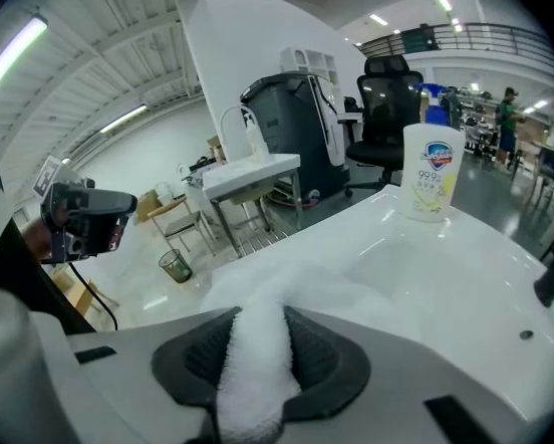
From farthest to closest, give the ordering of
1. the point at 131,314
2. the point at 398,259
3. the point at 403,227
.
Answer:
the point at 131,314, the point at 403,227, the point at 398,259

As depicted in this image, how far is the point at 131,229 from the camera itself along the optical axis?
2259 millimetres

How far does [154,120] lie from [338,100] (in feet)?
15.259

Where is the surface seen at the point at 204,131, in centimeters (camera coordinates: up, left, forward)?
(275.7, 210.5, 387.4)

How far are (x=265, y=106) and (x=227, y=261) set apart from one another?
1385mm

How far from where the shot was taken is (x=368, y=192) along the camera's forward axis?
1299 millimetres

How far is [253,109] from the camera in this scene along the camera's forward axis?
114.3 cm

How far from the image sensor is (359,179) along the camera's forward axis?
149.7 cm

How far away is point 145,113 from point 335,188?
5050 millimetres

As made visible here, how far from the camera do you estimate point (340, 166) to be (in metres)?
1.339

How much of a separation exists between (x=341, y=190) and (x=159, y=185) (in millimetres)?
4820

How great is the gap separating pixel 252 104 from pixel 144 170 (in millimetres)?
4377

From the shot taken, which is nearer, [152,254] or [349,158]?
[349,158]

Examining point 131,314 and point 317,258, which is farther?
point 131,314

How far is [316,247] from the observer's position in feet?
0.683

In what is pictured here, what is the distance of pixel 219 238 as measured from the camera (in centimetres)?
177.0

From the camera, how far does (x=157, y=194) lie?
3.771 meters

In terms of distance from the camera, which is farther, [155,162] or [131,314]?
[155,162]

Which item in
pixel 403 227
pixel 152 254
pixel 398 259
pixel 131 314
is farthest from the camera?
pixel 152 254

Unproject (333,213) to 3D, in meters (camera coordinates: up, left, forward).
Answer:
(0.069, -0.438, 1.144)

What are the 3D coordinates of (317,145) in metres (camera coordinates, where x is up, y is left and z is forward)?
(0.611, -0.328, 1.135)

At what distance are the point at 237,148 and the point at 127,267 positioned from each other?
2.403 metres

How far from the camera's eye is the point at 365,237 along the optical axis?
207 millimetres
